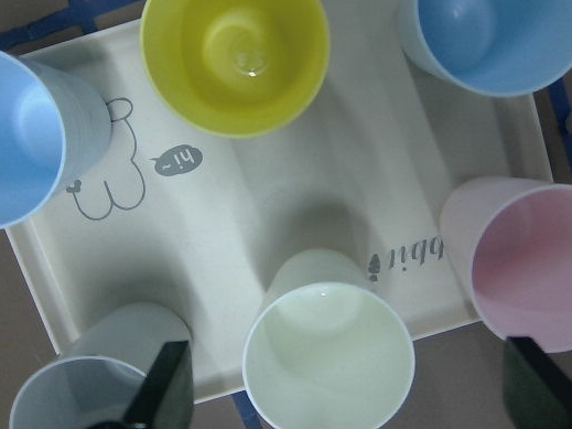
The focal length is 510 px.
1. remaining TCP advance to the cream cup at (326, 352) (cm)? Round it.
about 13 centimetres
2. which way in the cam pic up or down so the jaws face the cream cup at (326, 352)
down
